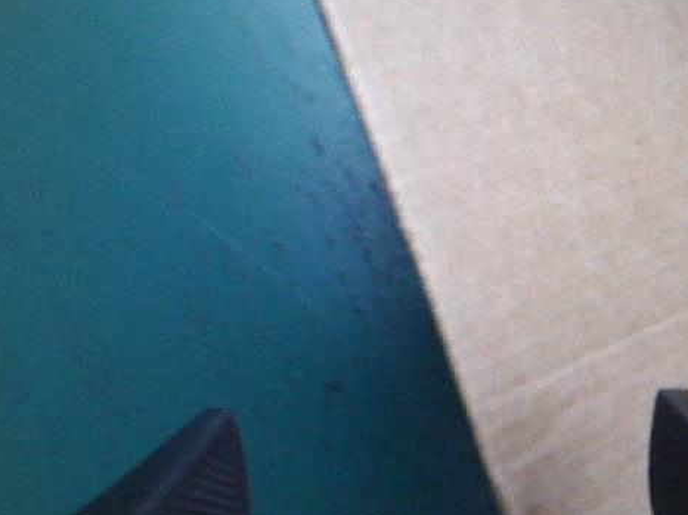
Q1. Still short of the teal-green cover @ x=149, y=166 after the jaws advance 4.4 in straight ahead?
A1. Yes

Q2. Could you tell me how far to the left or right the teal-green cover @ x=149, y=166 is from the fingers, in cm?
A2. left 10.0

